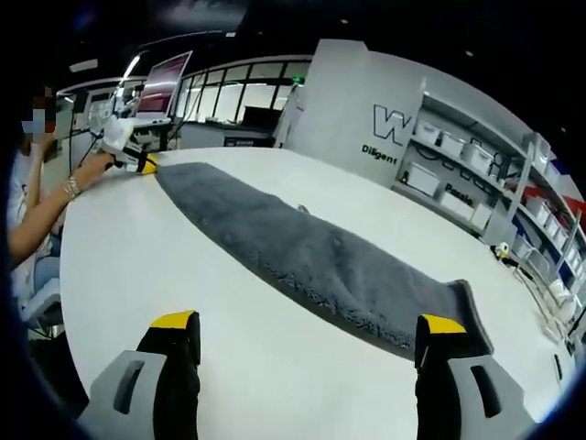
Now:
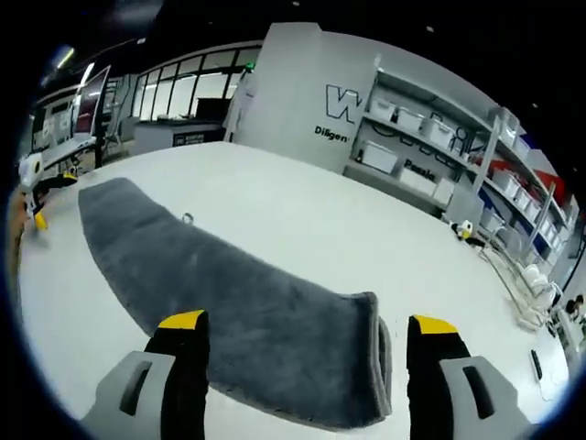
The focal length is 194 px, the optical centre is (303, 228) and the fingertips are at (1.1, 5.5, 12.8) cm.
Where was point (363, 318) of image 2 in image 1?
[458, 297]
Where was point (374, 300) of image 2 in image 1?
[467, 285]
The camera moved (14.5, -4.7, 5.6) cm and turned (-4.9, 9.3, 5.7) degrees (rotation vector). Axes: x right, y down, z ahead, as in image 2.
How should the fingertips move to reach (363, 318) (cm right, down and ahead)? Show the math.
Same point in image 1: (458, 297)
Lens distortion: too large to triangulate
Depth by eye ≈ 21.8 cm
Right of the camera ≈ 7.6 cm
Down from the camera ≈ 11.4 cm
From the fingertips = (right, down, depth) - fingertips = (7.6, 11.4, 21.8) - (1.1, 5.5, 12.8) = (6.5, 5.9, 9.0) cm
Would the fingertips close on that exact spot? no
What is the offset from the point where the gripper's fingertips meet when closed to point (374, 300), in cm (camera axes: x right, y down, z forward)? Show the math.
Same point in image 1: (467, 285)
Lens distortion: too large to triangulate
Depth by eye ≈ 21.8 cm
Right of the camera ≈ 8.8 cm
Down from the camera ≈ 9.0 cm
From the fingertips = (right, down, depth) - fingertips = (8.8, 9.0, 21.8) - (1.1, 5.5, 12.8) = (7.7, 3.5, 9.0) cm
Would the fingertips close on that exact spot? no
